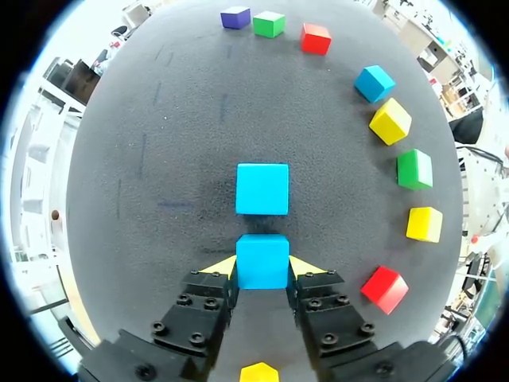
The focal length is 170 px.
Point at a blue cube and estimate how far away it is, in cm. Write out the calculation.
Pixel: (262, 259)
Edge pixels: (236, 261), (289, 261)
Size in the image = 289 - 236 = 53 px
Real size ~ 3.1 cm
Distance = focal length * real size / size in the image = 170 * 3.1 / 53 = 9.9 cm
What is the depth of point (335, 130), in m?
0.13
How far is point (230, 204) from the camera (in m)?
0.13
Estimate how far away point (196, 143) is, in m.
0.13
